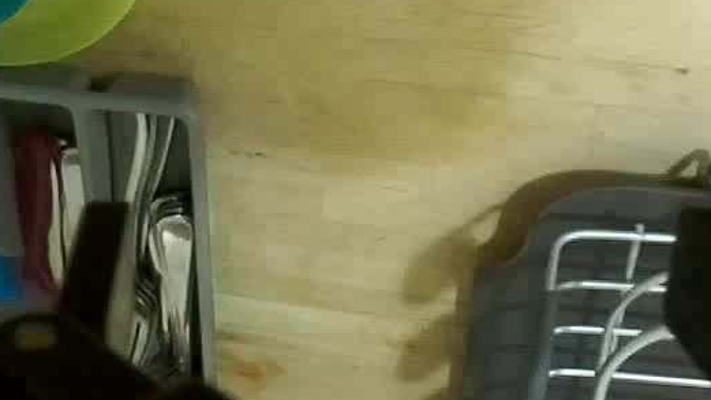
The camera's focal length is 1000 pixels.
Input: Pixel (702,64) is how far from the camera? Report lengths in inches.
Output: Approx. 18.1 inches.
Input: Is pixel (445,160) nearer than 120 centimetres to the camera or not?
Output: Yes.
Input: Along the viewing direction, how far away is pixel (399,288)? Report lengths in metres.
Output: Approx. 0.571 metres.
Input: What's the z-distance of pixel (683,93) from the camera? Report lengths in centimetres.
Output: Approx. 47.1 centimetres.
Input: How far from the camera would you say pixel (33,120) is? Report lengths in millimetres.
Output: Approx. 509 millimetres.
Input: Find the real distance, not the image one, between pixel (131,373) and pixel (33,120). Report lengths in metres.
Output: Approx. 0.433 metres.
